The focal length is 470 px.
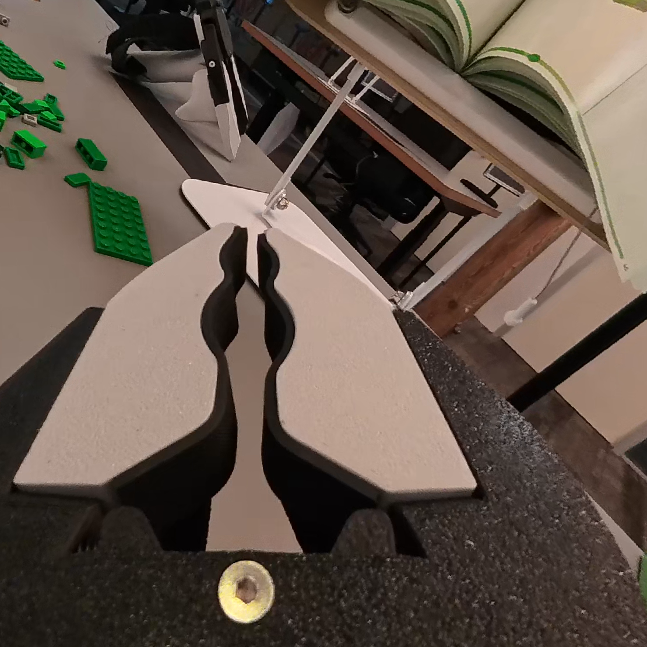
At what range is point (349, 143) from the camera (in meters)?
1.705

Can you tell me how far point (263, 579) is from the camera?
0.054 m

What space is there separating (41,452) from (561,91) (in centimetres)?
25.5

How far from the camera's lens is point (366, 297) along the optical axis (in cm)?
10.1

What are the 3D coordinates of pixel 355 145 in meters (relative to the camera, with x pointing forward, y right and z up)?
(1.692, 0.102, 0.667)

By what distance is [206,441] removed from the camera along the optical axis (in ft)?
0.229

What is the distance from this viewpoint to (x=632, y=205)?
0.873 feet

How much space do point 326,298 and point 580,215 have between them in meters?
0.256

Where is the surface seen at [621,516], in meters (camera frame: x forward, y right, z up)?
(2.670, 1.381, -0.890)

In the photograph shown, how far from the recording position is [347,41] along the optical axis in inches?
11.09

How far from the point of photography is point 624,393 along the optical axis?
134.80 inches

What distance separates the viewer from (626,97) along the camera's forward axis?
244 millimetres

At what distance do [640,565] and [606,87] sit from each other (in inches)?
12.72

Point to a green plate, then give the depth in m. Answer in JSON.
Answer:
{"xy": [118, 222], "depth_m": 0.246}
